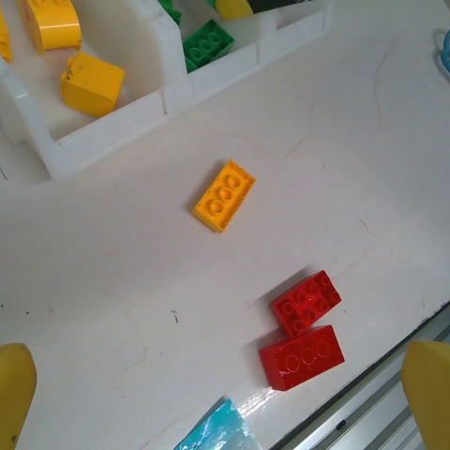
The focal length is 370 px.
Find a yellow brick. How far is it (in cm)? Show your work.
Pixel: (216, 210)
Opposite edges: (210, 186), (239, 206)
Apparent size = √((239 − 210)² + (206 − 186)²) = 35 px
True size ≈ 3.1 cm
Depth = focal length × true size / apparent size = 370 × 3.1 / 35 = 32.8 cm
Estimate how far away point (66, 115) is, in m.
0.30
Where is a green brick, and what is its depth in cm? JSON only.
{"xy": [212, 42], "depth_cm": 35.1}
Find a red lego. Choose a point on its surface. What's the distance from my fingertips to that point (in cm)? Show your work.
Where the fingertips would meet: pixel (217, 361), depth ≈ 9.4 cm
Red lego: pixel (295, 360), depth ≈ 28.8 cm
Ahead = object depth − fingertip depth = 28.8 − 9.4 = 19.4 cm
Right of the fingertips ≈ 6.5 cm
Down from the fingertips ≈ 7.2 cm
Straight-line distance = √(ahead² + right² + down²) = √(19.4² + 6.5² + 7.2²) = 21.7 cm
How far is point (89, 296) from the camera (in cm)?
26.5
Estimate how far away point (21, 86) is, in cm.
21.2
